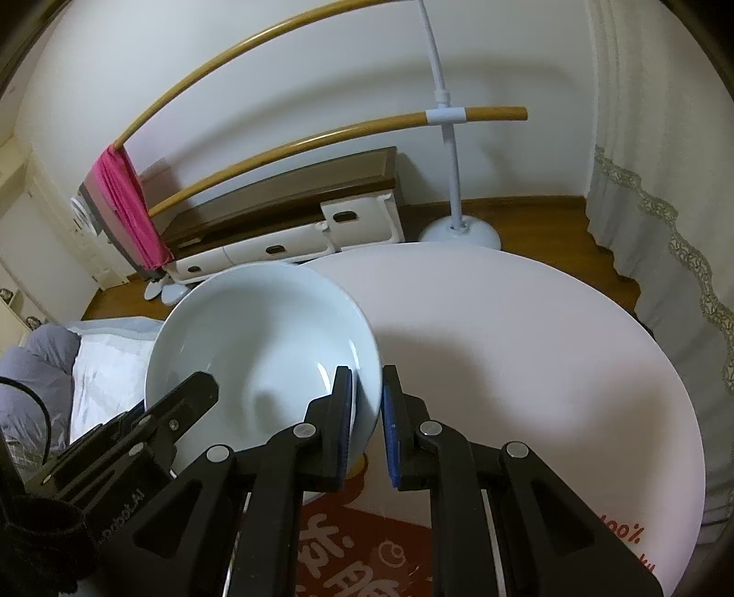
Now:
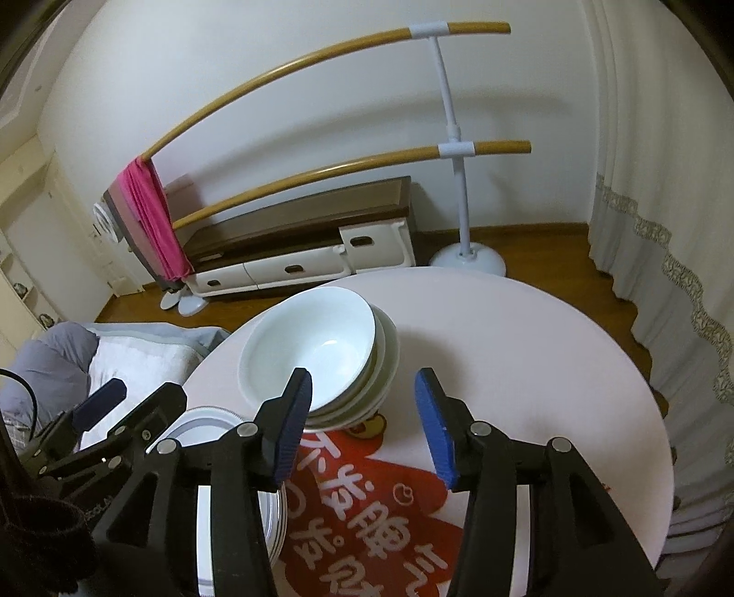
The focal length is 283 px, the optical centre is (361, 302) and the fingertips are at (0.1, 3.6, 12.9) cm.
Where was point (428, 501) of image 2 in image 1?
[424, 562]
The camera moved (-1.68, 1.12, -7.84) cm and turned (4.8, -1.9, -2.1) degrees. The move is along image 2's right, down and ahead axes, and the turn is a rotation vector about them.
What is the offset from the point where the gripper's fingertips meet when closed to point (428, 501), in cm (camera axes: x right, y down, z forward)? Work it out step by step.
Match in image 1: (424, 562)
Lens distortion: too large to triangulate
Depth by eye ≈ 17.5 cm
Right of the camera ≈ 5.2 cm
Down from the camera ≈ 15.4 cm
From the fingertips = (right, down, depth) - fingertips = (5.2, 15.4, 17.5) - (0.1, 3.6, 12.9) = (5.1, 11.8, 4.6) cm
Would the fingertips close on that exact spot? no
